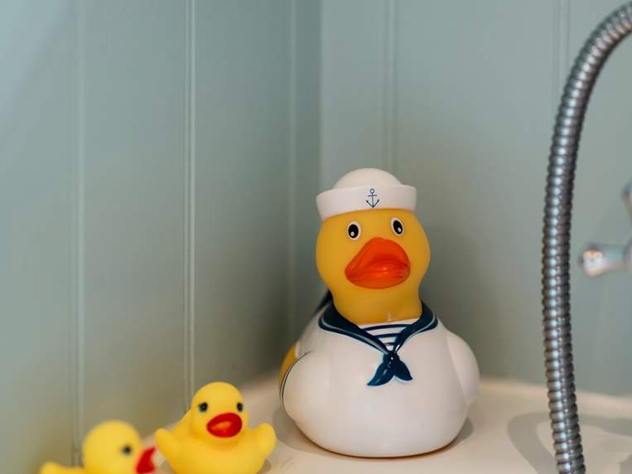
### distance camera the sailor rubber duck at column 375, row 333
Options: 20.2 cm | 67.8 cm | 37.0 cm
67.8 cm

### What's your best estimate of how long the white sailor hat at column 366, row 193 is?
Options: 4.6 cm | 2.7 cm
4.6 cm

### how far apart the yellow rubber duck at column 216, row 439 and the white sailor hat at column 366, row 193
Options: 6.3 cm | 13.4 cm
13.4 cm

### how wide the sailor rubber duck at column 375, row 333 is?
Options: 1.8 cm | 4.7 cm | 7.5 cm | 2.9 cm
7.5 cm

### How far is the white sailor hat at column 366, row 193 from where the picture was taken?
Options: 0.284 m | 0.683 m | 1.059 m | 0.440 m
0.683 m

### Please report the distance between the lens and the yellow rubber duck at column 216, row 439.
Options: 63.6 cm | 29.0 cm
63.6 cm

